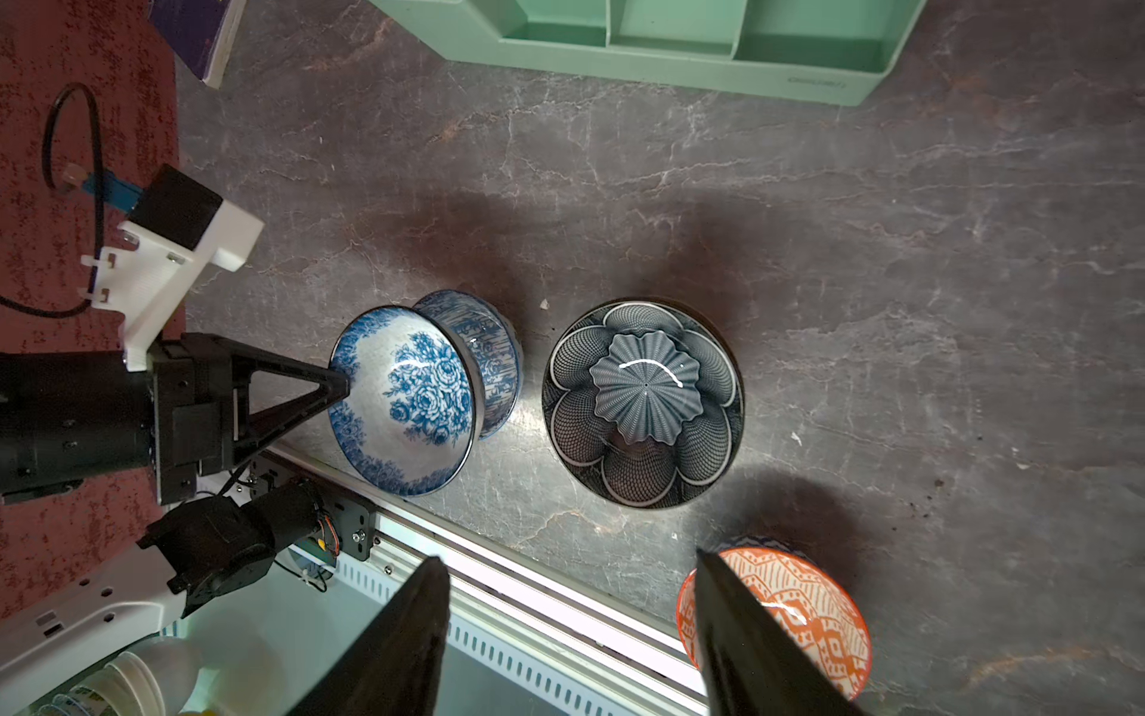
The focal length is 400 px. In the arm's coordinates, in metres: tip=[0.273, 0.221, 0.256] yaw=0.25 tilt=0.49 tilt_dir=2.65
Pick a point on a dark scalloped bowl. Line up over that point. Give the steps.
Dark scalloped bowl: pixel (645, 403)
Going straight down, the gripper lands at: (669, 396)
Error right in the picture ≈ -0.015 m
Error up in the picture ≈ -0.006 m
Picture right, in the arm's axes = (cos(yaw), sin(yaw)) = (cos(0.25), sin(0.25)) = (0.969, 0.247)
Picture up, in the arm's axes = (-sin(yaw), cos(yaw)) = (-0.247, 0.969)
Move = error right × picture right + error up × picture up = -0.015 × (0.969, 0.247) + (-0.006) × (-0.247, 0.969) = (-0.013, -0.010) m
Target = tip + move = (0.273, 0.221) + (-0.013, -0.010) = (0.260, 0.211) m
Length of the move = √((-0.013)² + (-0.010)²) = 0.016 m
Lined up already (within 0.02 m)? 0.016 < 0.02, so yes
